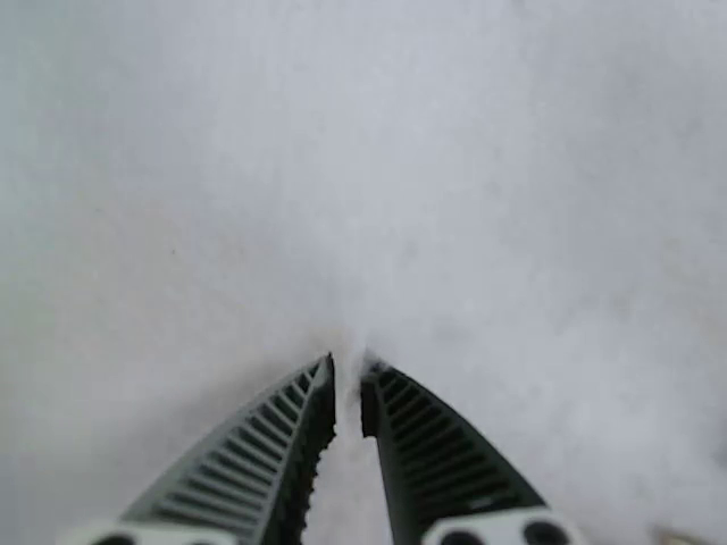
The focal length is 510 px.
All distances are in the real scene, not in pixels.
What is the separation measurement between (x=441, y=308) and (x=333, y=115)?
5.9 cm

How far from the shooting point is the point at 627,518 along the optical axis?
5.47 inches

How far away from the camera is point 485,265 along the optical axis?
0.138m

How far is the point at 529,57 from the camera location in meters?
0.136

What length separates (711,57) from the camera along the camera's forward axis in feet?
0.447

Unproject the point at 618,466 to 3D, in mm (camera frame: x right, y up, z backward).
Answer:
(68, -52, -139)

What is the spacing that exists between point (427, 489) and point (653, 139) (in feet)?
0.359

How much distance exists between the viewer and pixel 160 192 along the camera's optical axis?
13.7 cm

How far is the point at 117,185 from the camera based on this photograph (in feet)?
0.449

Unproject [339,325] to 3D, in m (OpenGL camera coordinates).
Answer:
(-0.007, -0.014, -0.138)

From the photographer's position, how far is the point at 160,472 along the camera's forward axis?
0.138 meters

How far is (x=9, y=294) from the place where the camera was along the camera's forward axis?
0.137m

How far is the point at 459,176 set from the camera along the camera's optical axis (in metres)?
0.137

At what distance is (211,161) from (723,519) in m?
0.169

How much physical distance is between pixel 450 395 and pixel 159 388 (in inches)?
3.08

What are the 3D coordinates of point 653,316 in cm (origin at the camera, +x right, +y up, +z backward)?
(7.7, -1.1, -13.8)

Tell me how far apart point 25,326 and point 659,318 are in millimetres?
169

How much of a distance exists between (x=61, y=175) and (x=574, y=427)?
15.2 cm
